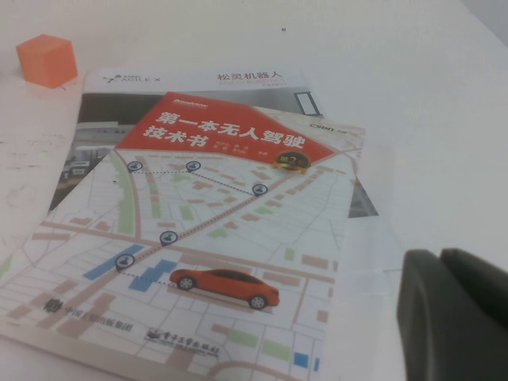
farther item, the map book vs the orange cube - the orange cube
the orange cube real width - 0.051 meters
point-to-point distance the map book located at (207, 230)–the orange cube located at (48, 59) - 0.262 meters
